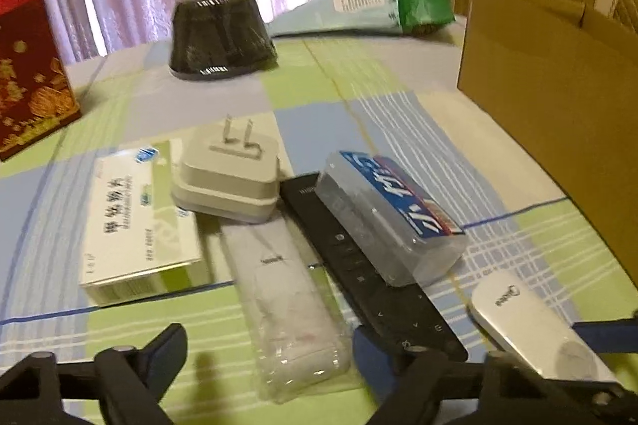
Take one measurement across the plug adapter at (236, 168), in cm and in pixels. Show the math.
Physical size ≈ 5.9 cm
Edge pixels: (180, 156), (279, 178)
Size in pixels = √((279 - 180)² + (178 - 156)²) = 101 px
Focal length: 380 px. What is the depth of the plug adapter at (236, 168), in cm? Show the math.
Depth = focal length · physical size / size in pixels = 380 · 5.9 / 101 = 22.2 cm
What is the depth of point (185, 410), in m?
0.163
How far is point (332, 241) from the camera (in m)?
0.206
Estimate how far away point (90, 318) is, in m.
0.200
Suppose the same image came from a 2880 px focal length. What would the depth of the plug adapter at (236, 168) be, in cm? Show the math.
Depth = focal length · physical size / size in pixels = 2880 · 5.9 / 101 = 168.2 cm
